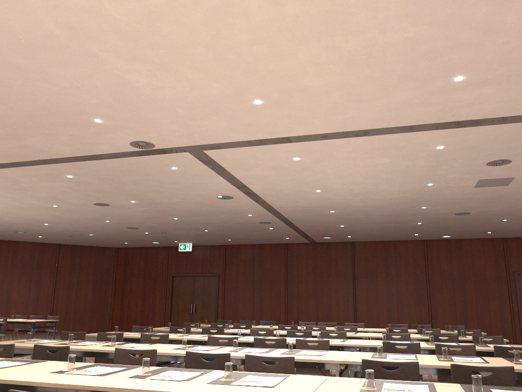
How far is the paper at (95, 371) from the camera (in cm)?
351.7
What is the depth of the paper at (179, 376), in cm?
332.5
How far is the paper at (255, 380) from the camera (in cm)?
314.0
